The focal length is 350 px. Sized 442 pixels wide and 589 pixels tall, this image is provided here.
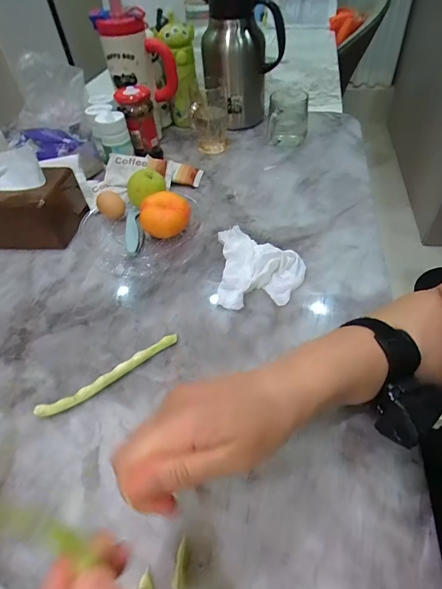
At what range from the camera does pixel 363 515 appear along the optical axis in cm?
28.1

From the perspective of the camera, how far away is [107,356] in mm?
408

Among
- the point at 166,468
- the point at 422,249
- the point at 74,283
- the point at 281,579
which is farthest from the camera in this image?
the point at 422,249

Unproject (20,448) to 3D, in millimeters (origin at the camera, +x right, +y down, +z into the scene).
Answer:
(-192, 148, 343)

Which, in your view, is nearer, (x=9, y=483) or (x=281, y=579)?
(x=281, y=579)

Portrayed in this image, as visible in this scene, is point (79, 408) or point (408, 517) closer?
point (408, 517)

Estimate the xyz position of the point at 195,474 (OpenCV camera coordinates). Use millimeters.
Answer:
(-14, 103, 201)

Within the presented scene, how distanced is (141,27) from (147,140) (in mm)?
176

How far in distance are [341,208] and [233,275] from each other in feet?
0.82

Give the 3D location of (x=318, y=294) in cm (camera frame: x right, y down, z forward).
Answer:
(12.5, 0.0, 44.3)

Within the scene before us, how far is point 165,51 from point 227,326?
0.55m

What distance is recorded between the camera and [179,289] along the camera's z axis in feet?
1.55

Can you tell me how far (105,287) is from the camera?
0.48 metres

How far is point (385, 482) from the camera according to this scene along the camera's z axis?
29.6 centimetres

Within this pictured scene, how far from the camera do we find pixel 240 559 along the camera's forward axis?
27.2cm

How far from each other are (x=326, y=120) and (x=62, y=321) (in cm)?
77.7

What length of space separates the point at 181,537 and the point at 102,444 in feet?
0.37

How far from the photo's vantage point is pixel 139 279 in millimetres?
490

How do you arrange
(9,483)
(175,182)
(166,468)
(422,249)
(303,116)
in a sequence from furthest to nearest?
1. (422,249)
2. (303,116)
3. (175,182)
4. (9,483)
5. (166,468)

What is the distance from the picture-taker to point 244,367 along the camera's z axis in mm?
384

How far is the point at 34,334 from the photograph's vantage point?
439 millimetres

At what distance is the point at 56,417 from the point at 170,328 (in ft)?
0.50

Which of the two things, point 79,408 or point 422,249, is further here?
point 422,249
